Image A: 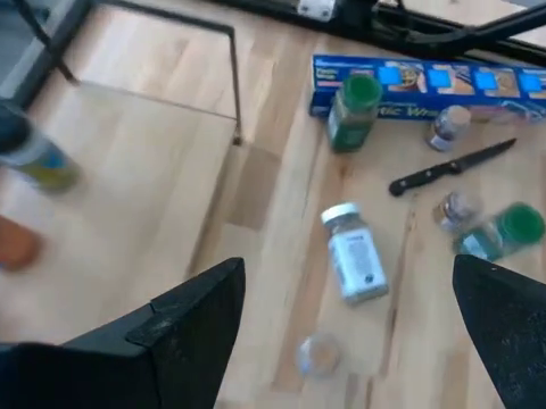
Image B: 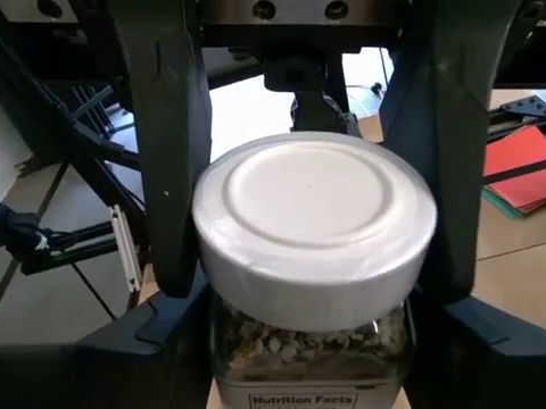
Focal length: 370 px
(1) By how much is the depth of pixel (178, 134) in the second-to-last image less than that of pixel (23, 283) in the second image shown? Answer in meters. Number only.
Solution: 1.538
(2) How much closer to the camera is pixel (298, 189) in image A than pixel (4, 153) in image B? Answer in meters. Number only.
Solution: 2.270
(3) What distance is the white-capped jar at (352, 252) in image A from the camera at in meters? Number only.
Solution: 0.387
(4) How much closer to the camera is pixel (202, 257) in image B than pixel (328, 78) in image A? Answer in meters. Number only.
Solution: 0.384
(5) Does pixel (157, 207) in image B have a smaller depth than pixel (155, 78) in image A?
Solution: Yes
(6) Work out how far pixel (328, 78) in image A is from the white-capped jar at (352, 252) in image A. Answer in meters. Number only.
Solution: 0.217
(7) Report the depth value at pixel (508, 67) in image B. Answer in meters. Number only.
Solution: 0.129
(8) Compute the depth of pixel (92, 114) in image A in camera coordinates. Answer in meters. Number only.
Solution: 0.437
